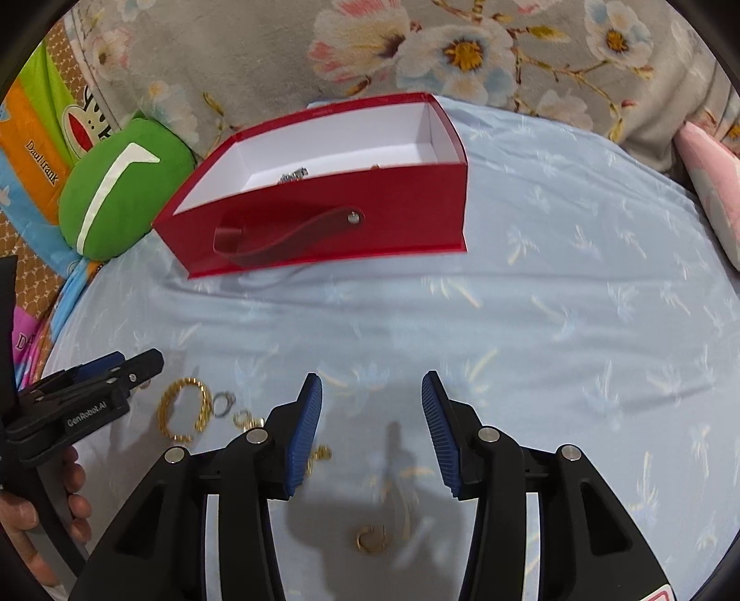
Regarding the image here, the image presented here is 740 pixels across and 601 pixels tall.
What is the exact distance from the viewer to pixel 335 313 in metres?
0.231

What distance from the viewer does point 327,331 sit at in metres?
0.222

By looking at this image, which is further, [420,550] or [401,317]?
[401,317]

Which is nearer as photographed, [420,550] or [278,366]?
[420,550]

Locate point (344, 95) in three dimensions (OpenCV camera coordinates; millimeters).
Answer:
(-50, -390, 411)

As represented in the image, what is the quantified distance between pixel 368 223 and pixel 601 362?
22.5cm

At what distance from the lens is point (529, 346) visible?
0.608ft

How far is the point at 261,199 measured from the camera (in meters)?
0.219

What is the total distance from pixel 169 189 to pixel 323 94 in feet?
1.212

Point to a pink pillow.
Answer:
(712,185)

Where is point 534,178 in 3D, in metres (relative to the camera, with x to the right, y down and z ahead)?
(0.226, -0.183, 0.320)

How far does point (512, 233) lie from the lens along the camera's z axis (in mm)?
264

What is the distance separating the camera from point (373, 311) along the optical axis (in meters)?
0.227

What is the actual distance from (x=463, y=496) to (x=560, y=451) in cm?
3.2

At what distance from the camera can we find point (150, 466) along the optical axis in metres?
0.162

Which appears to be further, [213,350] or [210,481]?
[213,350]

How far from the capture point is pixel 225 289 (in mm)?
278

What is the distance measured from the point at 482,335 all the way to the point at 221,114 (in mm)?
609

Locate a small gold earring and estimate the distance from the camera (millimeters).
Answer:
[370, 539], 126 millimeters
